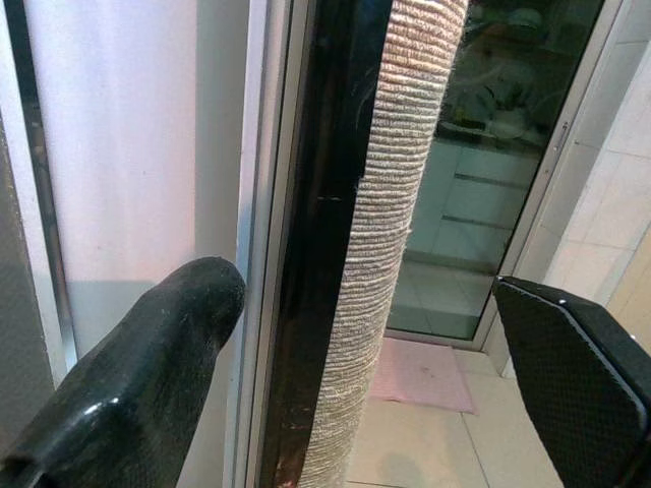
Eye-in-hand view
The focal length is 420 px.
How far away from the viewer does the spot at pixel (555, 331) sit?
7.7 centimeters
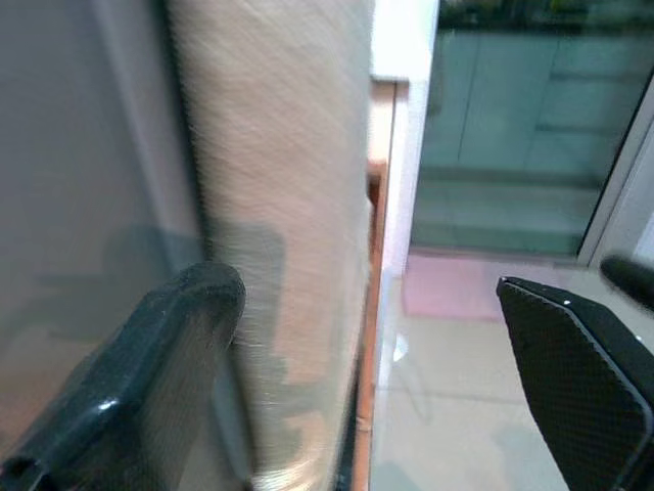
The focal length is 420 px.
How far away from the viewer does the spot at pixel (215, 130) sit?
10.8 centimeters
